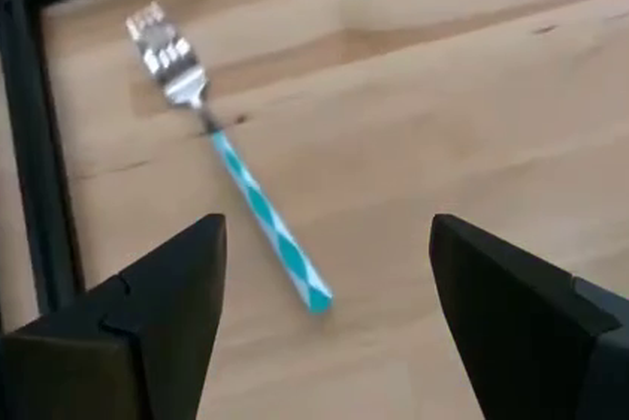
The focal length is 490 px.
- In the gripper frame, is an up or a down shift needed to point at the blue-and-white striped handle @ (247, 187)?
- Down.
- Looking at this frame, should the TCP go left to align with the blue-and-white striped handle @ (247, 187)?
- Yes.
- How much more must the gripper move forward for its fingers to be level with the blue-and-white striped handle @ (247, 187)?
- 178 millimetres.
